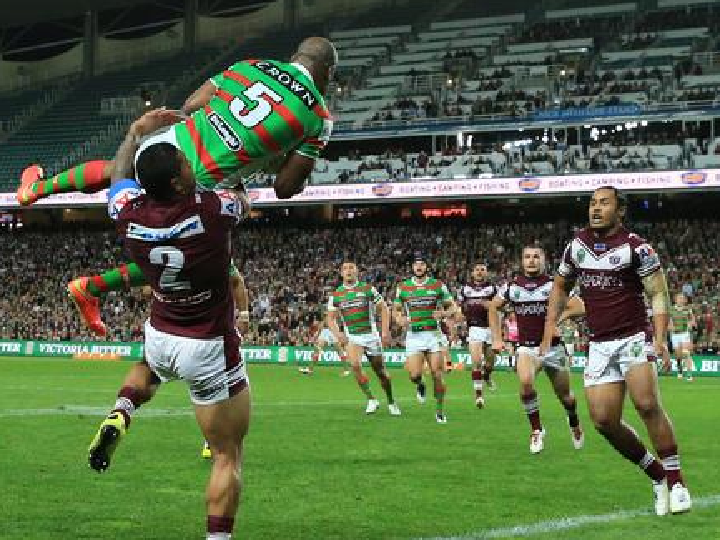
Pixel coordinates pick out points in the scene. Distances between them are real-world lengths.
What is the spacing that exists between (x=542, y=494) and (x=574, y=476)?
58.8 inches

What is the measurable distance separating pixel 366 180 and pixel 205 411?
4189 centimetres

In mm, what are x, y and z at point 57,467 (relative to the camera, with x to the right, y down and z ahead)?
(-2846, 1861, 12148)

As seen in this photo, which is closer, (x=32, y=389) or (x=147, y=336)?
(x=147, y=336)

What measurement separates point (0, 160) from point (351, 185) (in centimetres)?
2104

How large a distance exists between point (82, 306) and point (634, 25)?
4797 cm

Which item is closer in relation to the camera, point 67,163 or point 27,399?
point 27,399

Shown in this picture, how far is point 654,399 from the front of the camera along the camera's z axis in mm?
10258

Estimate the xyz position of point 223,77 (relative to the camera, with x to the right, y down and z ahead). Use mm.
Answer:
(-914, -1293, 8635)

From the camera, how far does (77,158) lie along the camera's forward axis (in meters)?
57.5

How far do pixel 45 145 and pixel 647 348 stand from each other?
53.6 metres

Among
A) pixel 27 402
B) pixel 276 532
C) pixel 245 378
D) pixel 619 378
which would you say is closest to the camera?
pixel 245 378

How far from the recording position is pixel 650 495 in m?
10.9

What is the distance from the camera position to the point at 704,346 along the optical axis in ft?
128

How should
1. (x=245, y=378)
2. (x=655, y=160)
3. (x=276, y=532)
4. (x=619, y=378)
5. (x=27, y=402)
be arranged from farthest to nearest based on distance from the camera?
(x=655, y=160)
(x=27, y=402)
(x=619, y=378)
(x=276, y=532)
(x=245, y=378)

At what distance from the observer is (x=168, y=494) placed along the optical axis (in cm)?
1054

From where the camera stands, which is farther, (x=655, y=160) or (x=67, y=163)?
(x=67, y=163)

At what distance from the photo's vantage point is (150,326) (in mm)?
7288

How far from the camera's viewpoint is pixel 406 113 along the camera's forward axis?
5133 centimetres

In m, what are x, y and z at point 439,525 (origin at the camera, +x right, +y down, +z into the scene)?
(0.56, 1.80, 9.10)

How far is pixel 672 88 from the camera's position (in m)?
47.4

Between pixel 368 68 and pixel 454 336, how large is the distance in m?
18.9

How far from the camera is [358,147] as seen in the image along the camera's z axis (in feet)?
172
